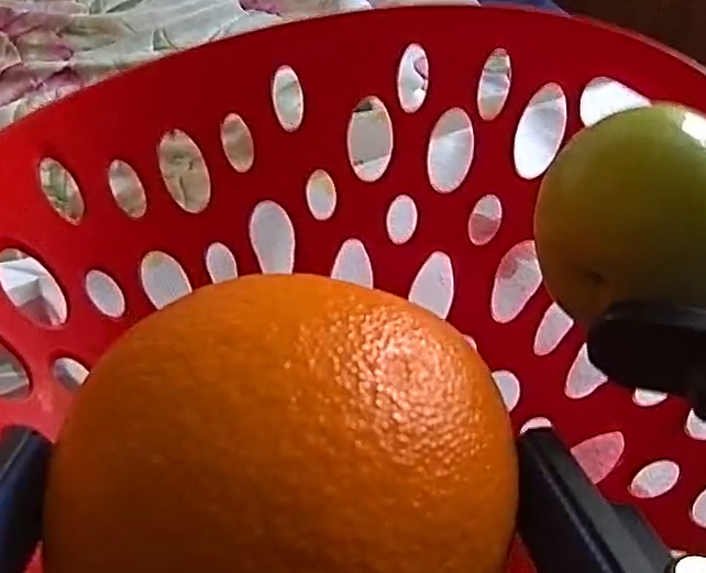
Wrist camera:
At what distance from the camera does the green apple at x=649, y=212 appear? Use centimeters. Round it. I'd estimate 11 centimeters.
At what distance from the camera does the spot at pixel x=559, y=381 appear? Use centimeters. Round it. I'd estimate 20 centimeters.
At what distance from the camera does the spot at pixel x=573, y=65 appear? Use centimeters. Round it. I'd estimate 19 centimeters.
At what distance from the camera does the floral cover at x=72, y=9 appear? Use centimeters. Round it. I'd estimate 90 centimeters.
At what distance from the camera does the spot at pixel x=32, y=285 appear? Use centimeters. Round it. I'd estimate 18 centimeters.
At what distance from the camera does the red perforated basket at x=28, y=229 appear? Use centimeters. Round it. I'd estimate 17 centimeters.
